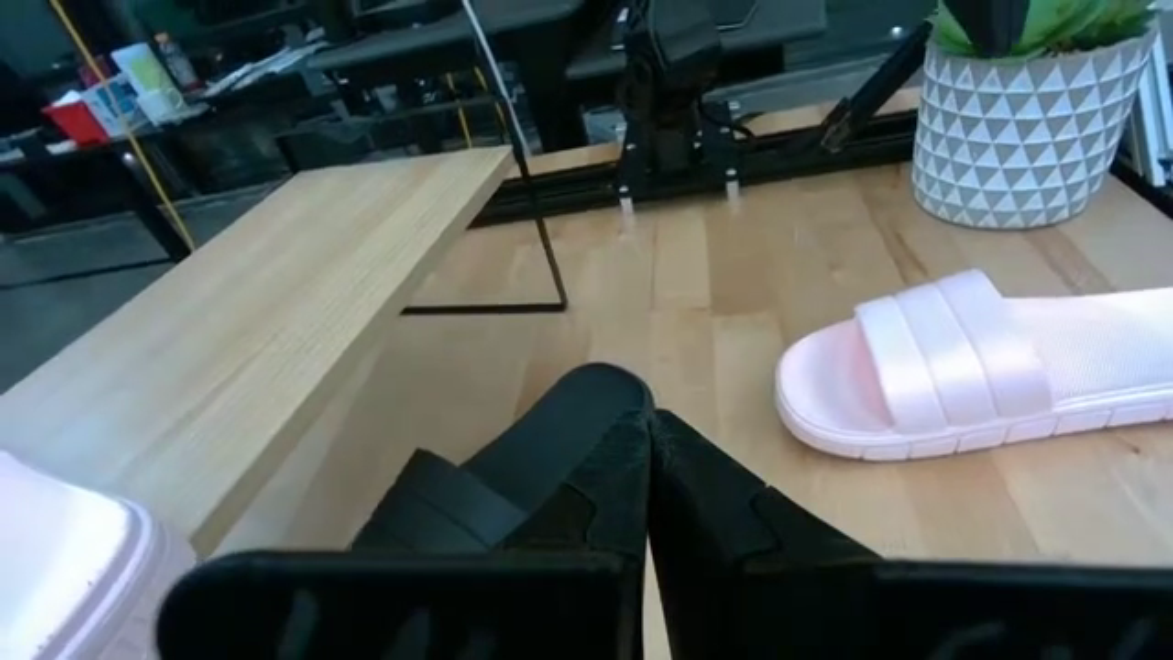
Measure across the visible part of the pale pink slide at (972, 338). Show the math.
Actual span: about 9.8 cm
Edges: (962, 271), (990, 445)
Span in pixels = sqrt((990 - 962)^2 + (445 - 271)^2) = 176 px
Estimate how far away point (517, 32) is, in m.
0.84
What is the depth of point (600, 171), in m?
0.67
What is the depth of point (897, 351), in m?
0.32
